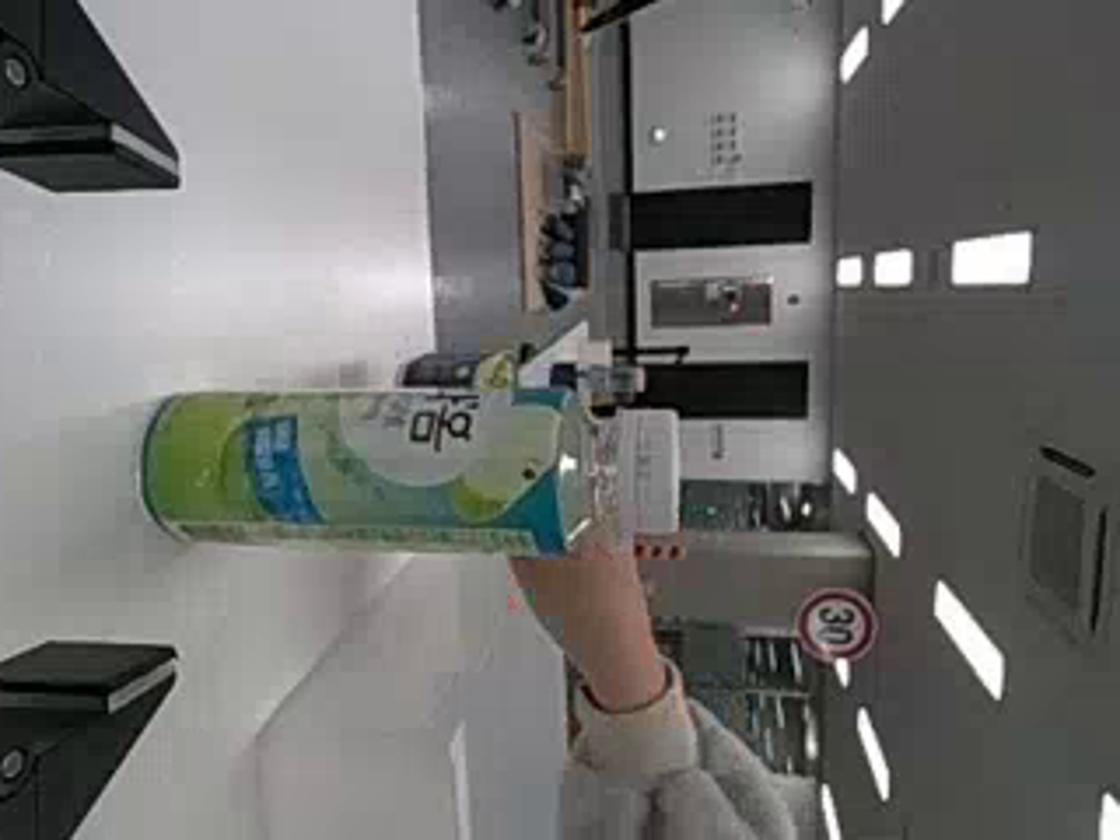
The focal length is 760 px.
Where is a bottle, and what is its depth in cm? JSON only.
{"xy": [358, 470], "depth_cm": 25.3}
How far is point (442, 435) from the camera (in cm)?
24.9
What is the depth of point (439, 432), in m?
0.25
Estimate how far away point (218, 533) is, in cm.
28.4
